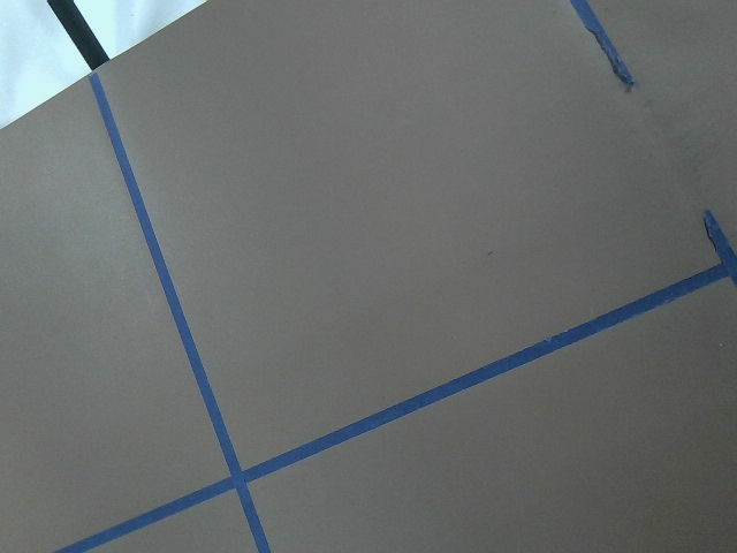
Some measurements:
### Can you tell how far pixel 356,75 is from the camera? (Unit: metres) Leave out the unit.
0.442

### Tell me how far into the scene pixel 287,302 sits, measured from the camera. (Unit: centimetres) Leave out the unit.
43.8

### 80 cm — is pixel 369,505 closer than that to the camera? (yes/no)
Yes.

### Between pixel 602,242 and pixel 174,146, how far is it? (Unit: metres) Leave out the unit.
0.364

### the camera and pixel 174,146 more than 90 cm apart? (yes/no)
No.

